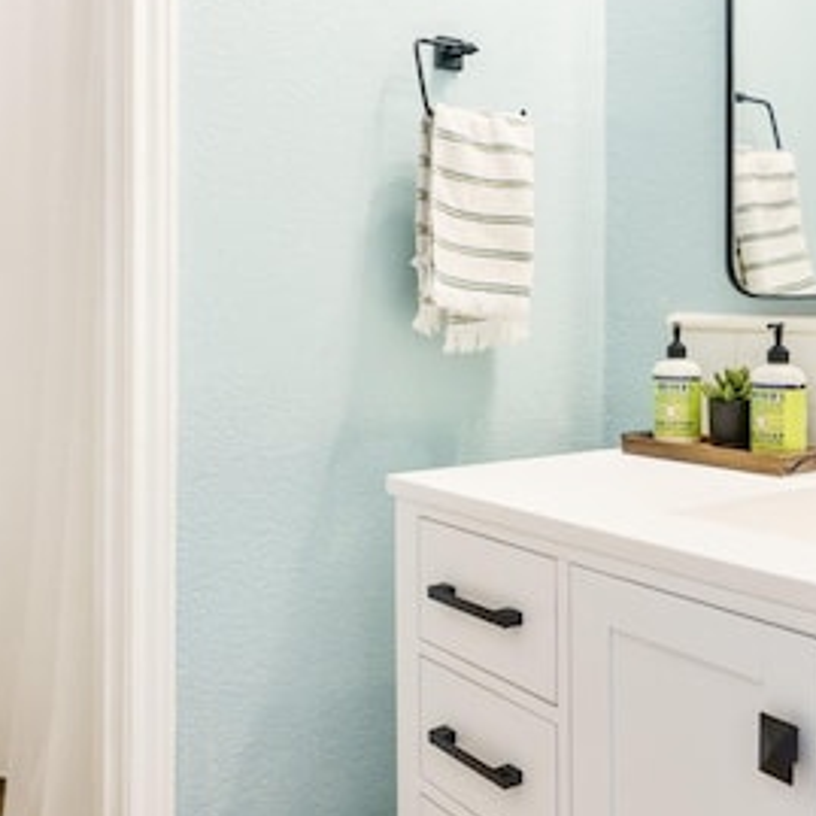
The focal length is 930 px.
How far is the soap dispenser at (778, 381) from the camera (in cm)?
130.0
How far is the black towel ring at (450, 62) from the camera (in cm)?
154.9
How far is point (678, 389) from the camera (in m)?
1.445
